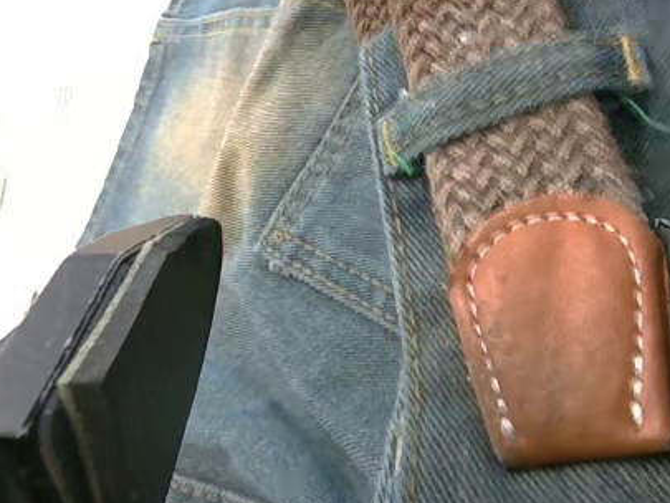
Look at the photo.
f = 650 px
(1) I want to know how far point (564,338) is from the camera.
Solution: 3.4 in
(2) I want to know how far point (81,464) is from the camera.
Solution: 2.5 in
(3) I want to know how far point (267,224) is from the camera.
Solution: 6.3 in
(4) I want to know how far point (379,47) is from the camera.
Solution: 5.2 in
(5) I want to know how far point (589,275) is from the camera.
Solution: 3.4 in
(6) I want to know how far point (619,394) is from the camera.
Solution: 3.3 in
